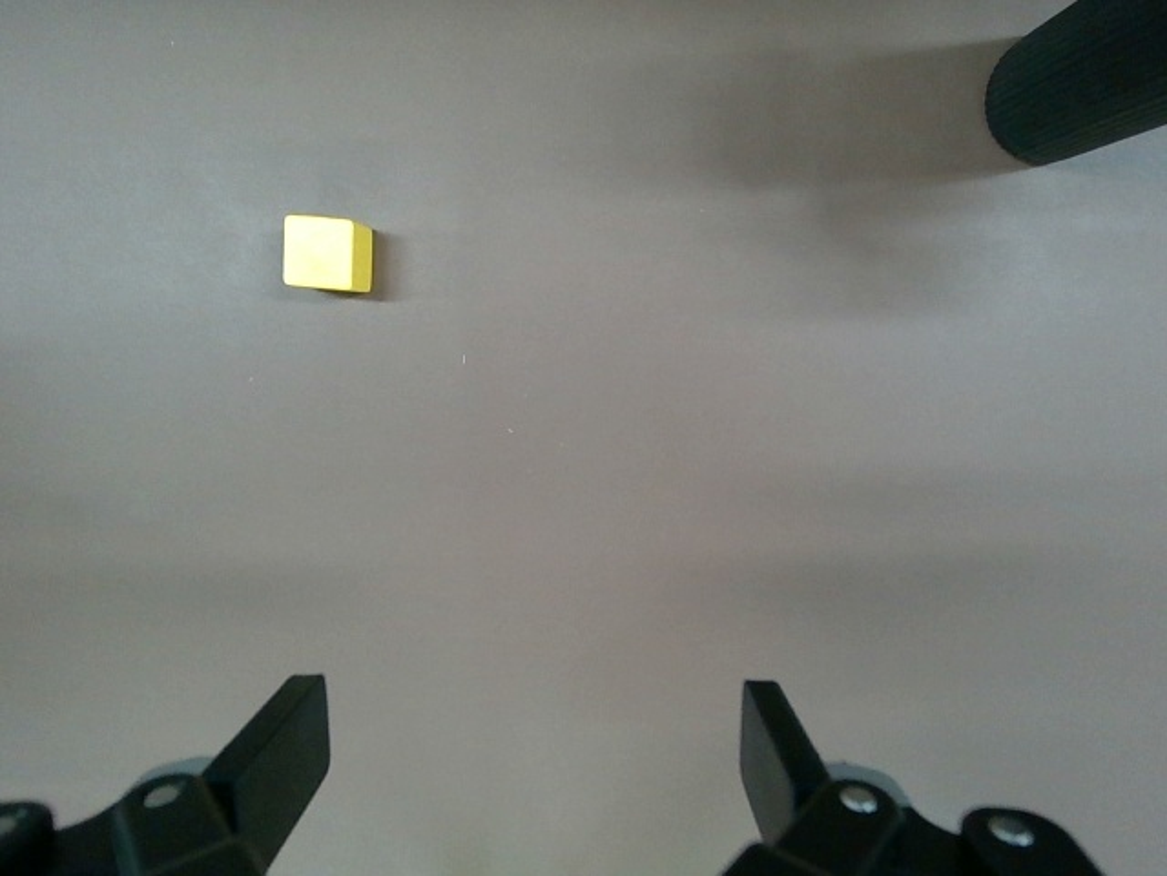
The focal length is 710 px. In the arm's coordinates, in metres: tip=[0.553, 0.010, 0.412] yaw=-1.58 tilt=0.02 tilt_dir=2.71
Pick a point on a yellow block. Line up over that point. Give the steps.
Yellow block: at (325, 250)
Going straight down, the gripper lands at: (574, 446)
Error right in the image ≈ -0.174 m
Error up in the image ≈ 0.149 m
Image right, in the arm's axes = (cos(yaw), sin(yaw)) = (cos(-1.58), sin(-1.58)) = (-0.009, -1.000)
Image up, in the arm's axes = (-sin(yaw), cos(yaw)) = (1.000, -0.009)
Move = error right · image right + error up · image up = -0.174 · (-0.009, -1.000) + 0.149 · (1.000, -0.009) = (0.151, 0.173) m
Goal = tip + move = (0.553, 0.010) + (0.151, 0.173) = (0.704, 0.183) m
Distance to move = √(0.151² + 0.173²) = 0.230 m
Lined up before moving (within 0.02 m)? 0.230 ≥ 0.02, so no
